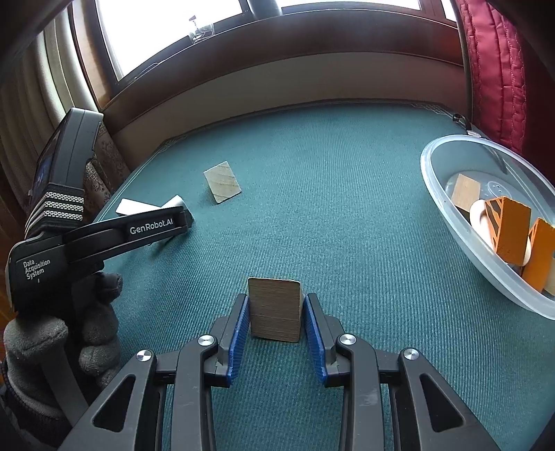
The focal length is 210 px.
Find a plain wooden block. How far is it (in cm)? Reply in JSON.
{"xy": [224, 187], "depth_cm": 22.4}
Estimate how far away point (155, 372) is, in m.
0.06
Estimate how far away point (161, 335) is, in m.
0.14
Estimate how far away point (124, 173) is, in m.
0.57
